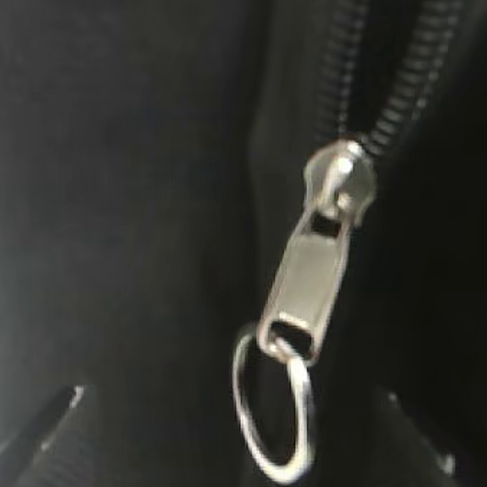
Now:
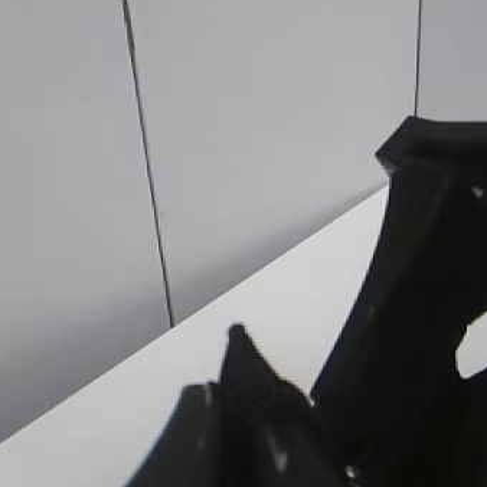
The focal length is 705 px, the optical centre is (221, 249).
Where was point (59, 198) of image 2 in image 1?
out of view
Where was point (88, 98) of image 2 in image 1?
out of view
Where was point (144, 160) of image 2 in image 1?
out of view
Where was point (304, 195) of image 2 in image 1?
out of view
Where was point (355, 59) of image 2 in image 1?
out of view
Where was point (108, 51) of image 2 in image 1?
out of view
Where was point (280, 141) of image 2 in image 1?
out of view
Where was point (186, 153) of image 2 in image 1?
out of view
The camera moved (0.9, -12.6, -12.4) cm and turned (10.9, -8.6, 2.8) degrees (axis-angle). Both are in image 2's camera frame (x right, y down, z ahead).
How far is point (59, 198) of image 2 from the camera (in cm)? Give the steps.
Same point in image 1: out of view, so can't triangulate
Estimated depth ≈ 55.3 cm
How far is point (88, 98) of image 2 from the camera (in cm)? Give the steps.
Same point in image 1: out of view, so can't triangulate
Estimated depth ≈ 54.2 cm
